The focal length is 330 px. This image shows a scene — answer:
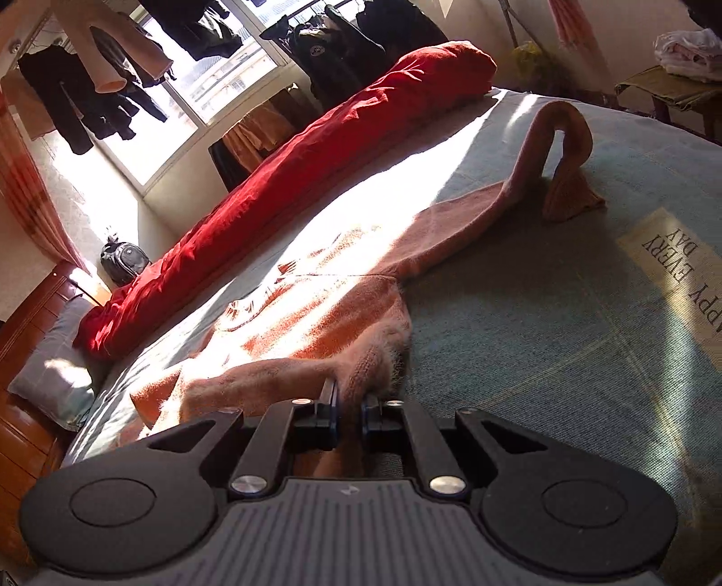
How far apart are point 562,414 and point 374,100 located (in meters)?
0.80

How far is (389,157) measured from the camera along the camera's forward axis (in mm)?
691

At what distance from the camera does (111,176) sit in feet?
6.84

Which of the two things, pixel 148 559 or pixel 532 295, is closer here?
pixel 148 559

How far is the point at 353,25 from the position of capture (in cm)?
117.4

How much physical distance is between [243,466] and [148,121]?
2.92 metres

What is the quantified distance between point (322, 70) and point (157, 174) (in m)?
1.76

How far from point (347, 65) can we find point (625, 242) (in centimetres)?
146.3

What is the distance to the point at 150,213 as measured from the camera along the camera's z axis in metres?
2.39

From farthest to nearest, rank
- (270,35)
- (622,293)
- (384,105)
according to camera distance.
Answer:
(270,35) > (384,105) > (622,293)

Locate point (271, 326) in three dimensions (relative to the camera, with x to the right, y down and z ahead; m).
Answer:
(-0.101, 0.021, 0.427)

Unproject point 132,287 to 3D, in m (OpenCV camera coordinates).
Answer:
(-0.959, -0.099, 1.266)

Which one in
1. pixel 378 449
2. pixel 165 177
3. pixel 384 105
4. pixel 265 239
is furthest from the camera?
pixel 165 177

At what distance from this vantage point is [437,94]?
2.202ft

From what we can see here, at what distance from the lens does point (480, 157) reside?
45.7 centimetres

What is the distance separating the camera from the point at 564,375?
0.18m

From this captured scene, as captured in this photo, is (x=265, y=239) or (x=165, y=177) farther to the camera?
(x=165, y=177)

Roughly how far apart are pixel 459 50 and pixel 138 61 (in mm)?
1722

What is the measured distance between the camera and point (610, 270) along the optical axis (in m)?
0.21

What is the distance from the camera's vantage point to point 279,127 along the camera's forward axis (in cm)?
160.6

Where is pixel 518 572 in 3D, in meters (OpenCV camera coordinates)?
(0.025, 0.039, 0.033)

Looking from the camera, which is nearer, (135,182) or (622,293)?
(622,293)

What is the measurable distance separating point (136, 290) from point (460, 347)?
4.235 ft
